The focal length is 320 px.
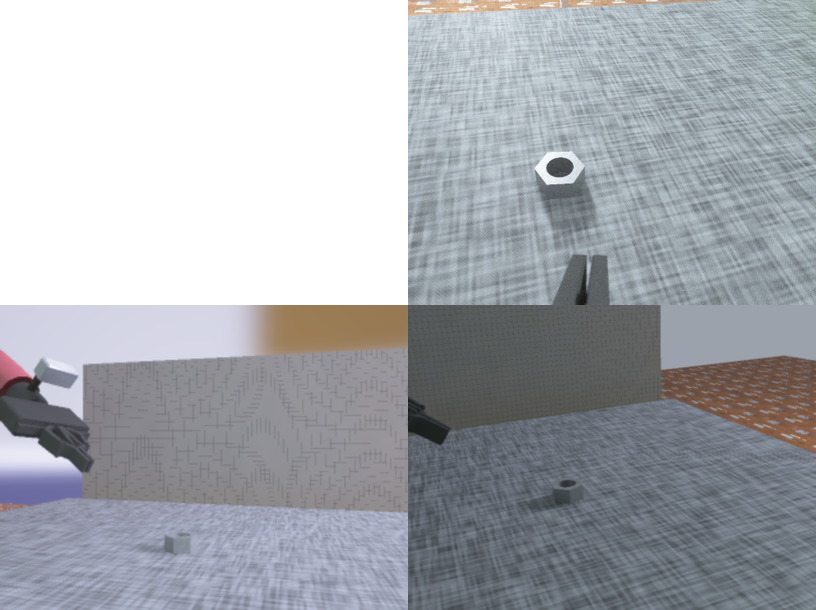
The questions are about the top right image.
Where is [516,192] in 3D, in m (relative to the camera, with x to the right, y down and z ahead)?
(-0.086, 0.036, 0.288)

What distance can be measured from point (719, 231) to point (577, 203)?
4.91 inches

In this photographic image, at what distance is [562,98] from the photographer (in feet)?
1.288

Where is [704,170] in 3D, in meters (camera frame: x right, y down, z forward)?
(0.092, 0.018, 0.321)

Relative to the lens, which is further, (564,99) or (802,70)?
(802,70)

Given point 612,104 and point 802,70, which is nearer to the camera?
point 612,104

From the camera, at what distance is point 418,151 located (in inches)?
12.46

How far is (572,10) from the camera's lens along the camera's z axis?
58.1 cm

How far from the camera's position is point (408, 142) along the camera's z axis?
324 millimetres

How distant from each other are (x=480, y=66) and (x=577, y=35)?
0.162 metres

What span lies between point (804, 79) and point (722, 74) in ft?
0.393

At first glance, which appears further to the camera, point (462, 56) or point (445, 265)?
point (462, 56)

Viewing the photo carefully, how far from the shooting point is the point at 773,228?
277mm

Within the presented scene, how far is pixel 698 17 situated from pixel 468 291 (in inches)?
22.40

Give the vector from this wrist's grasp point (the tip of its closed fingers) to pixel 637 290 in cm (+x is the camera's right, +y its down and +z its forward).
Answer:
(2.8, 5.0, 10.4)

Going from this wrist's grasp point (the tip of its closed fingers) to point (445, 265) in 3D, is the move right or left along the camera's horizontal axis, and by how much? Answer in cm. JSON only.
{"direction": "left", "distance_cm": 11.4}

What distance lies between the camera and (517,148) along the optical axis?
0.327 meters

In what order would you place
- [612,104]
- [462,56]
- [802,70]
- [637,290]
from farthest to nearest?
[802,70], [462,56], [612,104], [637,290]

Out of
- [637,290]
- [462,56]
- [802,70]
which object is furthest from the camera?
[802,70]

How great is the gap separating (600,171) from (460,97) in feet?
0.661

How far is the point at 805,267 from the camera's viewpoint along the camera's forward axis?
254mm

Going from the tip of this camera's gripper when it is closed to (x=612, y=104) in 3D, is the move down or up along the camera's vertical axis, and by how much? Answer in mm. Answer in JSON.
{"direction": "up", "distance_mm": 109}

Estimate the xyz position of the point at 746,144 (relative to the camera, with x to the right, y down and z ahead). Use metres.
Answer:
(0.148, -0.009, 0.353)

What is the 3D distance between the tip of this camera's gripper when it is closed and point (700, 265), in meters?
0.149

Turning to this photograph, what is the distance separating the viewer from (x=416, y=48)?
0.454m

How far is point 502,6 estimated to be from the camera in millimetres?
2361

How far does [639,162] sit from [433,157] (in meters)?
0.202
